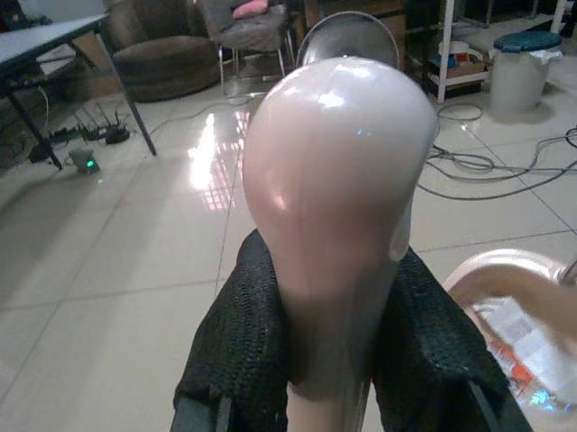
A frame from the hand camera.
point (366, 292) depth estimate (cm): 6.0
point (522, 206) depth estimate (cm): 107.4
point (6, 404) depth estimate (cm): 85.8
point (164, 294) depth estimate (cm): 103.3
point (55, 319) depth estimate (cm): 102.7
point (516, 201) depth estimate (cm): 109.5
